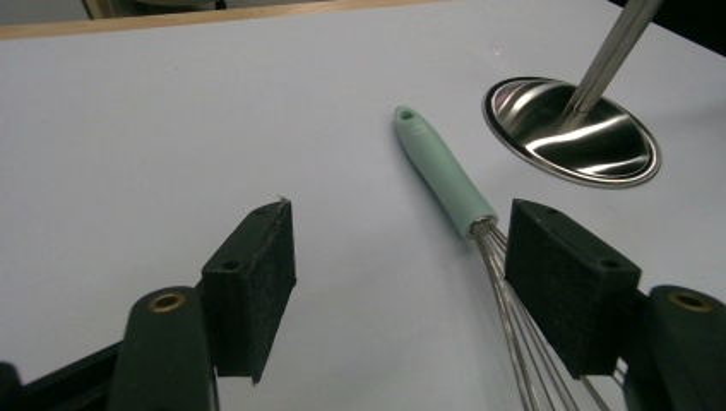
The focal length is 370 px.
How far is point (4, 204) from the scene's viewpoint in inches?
8.00

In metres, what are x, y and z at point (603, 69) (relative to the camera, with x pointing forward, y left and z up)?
(0.275, -0.179, 0.102)

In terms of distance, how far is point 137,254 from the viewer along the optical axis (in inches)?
7.57

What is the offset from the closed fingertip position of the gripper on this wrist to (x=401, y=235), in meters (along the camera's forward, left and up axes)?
(0.106, -0.013, -0.010)

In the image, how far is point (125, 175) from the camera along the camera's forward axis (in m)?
0.23

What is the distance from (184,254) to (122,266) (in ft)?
0.10

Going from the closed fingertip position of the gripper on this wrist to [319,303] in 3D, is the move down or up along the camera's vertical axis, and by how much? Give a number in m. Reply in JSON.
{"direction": "down", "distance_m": 0.041}

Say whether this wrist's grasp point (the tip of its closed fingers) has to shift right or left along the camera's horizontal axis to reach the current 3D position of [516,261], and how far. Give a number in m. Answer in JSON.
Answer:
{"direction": "right", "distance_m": 0.030}

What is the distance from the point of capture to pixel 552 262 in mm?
82

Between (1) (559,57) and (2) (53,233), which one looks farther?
(1) (559,57)

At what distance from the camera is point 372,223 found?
0.730 ft

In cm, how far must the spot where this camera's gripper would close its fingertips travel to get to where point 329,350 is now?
8.7

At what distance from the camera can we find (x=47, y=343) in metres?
0.16

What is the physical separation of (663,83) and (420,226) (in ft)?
1.17

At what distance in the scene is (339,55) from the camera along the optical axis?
1.155 feet

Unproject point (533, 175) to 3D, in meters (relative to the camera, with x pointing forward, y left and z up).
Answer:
(0.269, -0.123, 0.022)

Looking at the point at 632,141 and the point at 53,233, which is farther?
the point at 632,141

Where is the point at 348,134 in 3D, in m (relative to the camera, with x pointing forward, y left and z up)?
(0.275, 0.011, 0.053)

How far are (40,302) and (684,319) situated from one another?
0.761 feet

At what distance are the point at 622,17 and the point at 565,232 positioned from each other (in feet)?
0.84

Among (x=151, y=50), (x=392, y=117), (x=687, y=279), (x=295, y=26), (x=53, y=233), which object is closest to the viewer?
(x=53, y=233)

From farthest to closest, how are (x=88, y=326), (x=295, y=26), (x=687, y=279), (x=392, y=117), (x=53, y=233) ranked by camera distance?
1. (x=295, y=26)
2. (x=392, y=117)
3. (x=687, y=279)
4. (x=53, y=233)
5. (x=88, y=326)

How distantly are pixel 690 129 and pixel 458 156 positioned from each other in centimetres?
23.6

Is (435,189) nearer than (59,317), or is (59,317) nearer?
(59,317)

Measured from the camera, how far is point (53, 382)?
57 millimetres

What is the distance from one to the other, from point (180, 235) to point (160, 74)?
0.17 meters

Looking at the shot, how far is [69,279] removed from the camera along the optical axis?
0.18 meters
